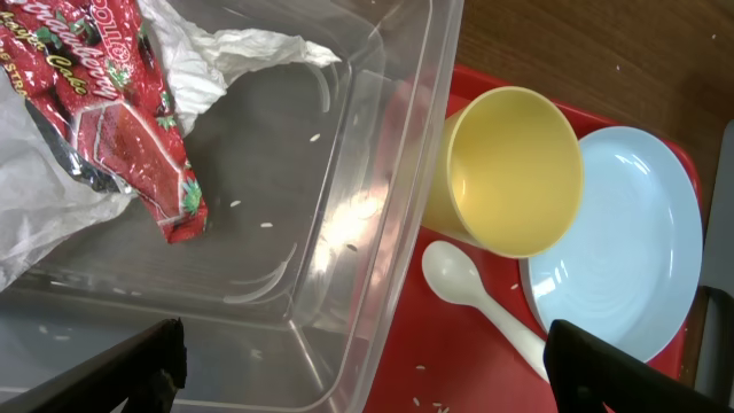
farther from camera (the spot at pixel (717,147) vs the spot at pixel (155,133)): The spot at pixel (717,147)
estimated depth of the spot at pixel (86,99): 161 mm
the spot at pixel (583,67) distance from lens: 295 mm
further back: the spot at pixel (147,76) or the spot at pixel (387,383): The spot at pixel (387,383)
